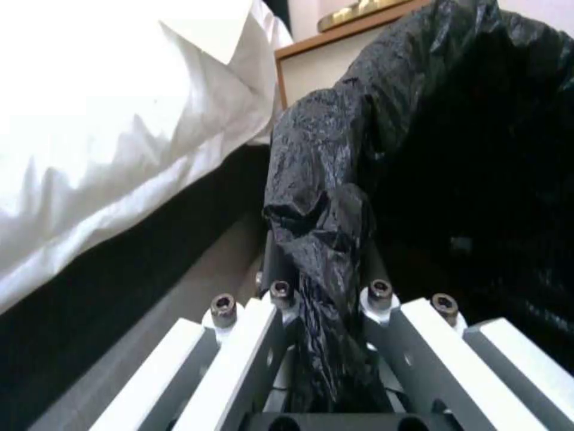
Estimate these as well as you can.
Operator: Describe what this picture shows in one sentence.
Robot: A gripper with white and grey jaws holds part of a crinkled black plastic bag, with white fabric to the left and a wood-edged piece of furniture behind.
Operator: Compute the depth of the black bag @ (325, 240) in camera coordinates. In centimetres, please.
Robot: 10.3 centimetres.
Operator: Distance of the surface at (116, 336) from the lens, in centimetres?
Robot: 41.7 centimetres.
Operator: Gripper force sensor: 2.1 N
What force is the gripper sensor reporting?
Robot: 2.1 N
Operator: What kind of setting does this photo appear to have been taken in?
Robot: It appears to be indoors, in a room with white fabric and a wood-edged piece of furniture.
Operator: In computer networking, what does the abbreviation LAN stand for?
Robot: Local area network
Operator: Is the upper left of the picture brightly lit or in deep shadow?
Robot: Brightly lit
